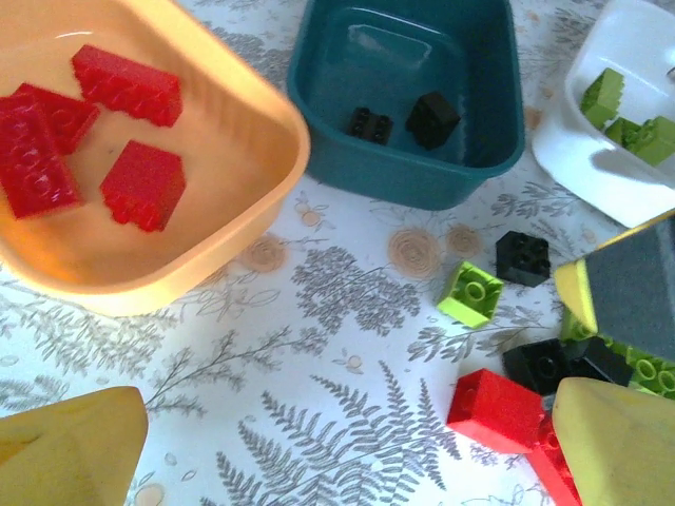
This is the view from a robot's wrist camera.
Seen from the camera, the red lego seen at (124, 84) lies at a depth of 26.5 centimetres.
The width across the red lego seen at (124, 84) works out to 3.4 centimetres.
